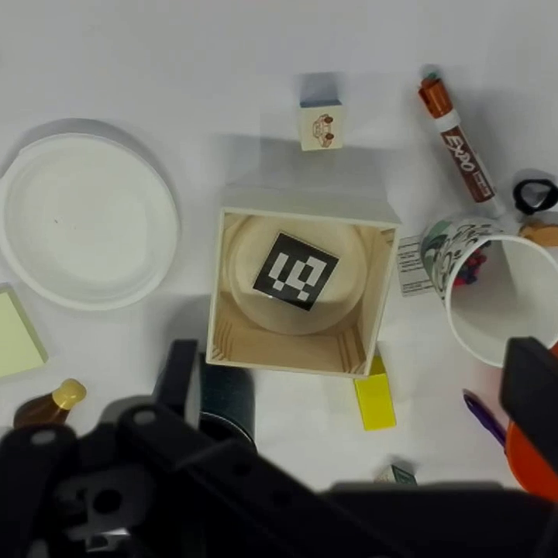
**Question:** Depth to the light tan open-topped wooden box at (331, 349), please. Report lengths in centimetres.
**Answer:** 49.2 centimeters, roughly.

**Question:** Determine the physical width of the white plate at (83, 204). Report lengths in centimetres.
**Answer:** Somewhere near 14.8 centimeters.

**Question:** Compared to 10 centimeters, is the light tan open-topped wooden box at (331, 349) wider?
**Answer:** Yes

**Question:** how far between the white plate at (83, 204) and the light tan open-topped wooden box at (331, 349)
Report lengths in centimetres.
**Answer:** Roughly 24.3 centimeters in a straight line.

**Question:** How far does the camera sit from the white plate at (83, 204)? Report lengths in centimetres.
**Answer:** Approximately 46.8 centimeters.

